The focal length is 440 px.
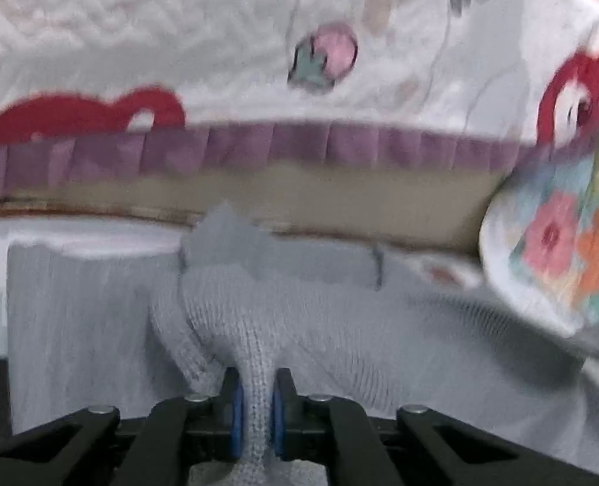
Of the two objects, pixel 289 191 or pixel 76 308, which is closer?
pixel 76 308

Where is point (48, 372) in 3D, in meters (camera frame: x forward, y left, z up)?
(0.183, 0.123, -0.063)

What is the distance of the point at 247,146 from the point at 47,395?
29.3 cm

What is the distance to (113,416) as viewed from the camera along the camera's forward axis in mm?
83

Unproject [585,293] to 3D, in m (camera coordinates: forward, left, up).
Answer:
(0.673, -0.530, -0.080)

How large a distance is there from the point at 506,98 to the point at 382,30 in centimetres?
21.7

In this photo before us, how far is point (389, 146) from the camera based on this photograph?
468 millimetres

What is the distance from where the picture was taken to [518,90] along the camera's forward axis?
1.677ft

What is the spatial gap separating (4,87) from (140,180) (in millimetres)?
153

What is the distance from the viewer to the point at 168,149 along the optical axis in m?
0.374

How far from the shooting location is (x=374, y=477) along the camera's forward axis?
66mm

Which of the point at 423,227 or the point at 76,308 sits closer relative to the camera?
the point at 76,308

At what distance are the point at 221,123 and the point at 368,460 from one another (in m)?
0.355

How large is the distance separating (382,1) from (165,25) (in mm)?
216

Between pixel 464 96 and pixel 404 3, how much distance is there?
0.144 m

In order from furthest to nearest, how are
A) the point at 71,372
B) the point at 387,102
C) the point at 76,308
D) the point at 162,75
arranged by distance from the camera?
1. the point at 387,102
2. the point at 162,75
3. the point at 76,308
4. the point at 71,372

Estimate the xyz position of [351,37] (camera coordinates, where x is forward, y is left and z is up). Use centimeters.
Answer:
(39.6, -5.5, 20.4)

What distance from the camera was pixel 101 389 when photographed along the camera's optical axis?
193mm

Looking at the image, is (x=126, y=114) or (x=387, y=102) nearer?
(x=126, y=114)

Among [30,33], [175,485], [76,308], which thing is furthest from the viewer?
[30,33]

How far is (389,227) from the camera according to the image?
0.575 metres

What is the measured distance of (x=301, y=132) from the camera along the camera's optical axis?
0.423 meters

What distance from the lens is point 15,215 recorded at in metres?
0.316
